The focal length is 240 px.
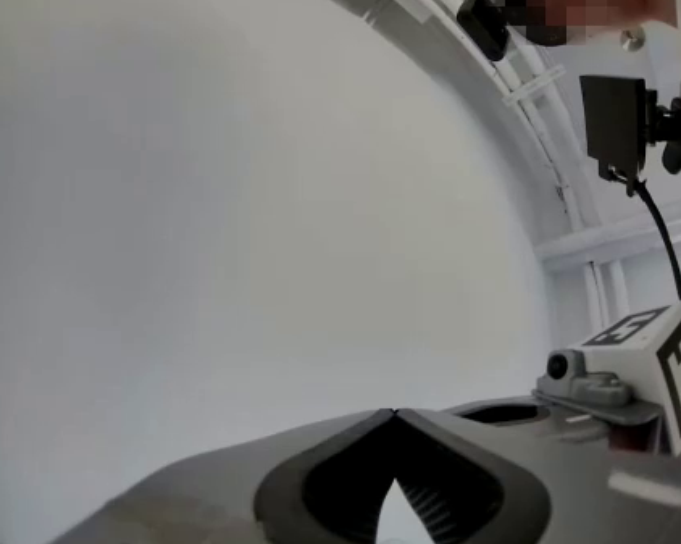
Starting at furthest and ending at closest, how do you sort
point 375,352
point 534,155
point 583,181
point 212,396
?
point 534,155 > point 583,181 > point 375,352 > point 212,396

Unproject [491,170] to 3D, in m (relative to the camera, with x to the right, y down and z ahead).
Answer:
(0.937, -0.667, 1.303)

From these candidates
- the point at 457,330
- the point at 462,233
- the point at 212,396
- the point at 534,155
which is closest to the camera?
the point at 212,396

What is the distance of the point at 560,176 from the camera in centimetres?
154.8

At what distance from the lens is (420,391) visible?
2.024 feet

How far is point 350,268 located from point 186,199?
386mm

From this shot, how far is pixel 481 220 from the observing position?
1050 mm

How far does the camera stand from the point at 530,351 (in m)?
1.096

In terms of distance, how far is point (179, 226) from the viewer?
0.428 m

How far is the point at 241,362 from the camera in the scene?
430 millimetres

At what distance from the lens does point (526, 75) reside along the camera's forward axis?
104.4cm

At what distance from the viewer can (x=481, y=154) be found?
4.179 feet

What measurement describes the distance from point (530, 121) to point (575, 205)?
33.62 inches

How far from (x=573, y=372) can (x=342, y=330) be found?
465 millimetres

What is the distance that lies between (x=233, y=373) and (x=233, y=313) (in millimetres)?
109

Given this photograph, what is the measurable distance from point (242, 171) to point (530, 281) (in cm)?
163.9

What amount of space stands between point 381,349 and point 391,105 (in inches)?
36.22

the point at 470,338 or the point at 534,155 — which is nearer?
the point at 470,338

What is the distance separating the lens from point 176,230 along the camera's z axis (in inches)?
16.72

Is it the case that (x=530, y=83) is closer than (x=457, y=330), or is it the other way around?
(x=457, y=330)

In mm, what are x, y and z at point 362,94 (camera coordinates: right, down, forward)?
(59, -656, 789)

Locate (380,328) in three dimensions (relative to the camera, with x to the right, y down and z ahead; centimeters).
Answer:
(9.8, 14.4, 59.9)

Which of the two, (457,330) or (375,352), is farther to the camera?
(457,330)
